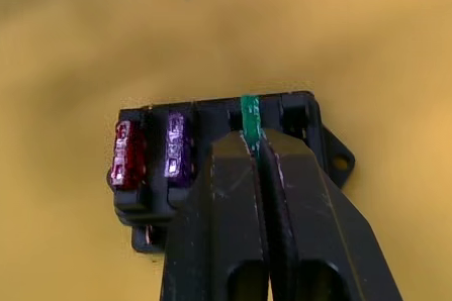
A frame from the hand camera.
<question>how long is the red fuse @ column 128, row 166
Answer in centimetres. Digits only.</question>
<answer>2.2</answer>
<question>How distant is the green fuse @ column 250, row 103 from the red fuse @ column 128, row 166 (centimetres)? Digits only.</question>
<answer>4.2</answer>
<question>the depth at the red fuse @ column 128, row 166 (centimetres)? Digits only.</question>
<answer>12.1</answer>
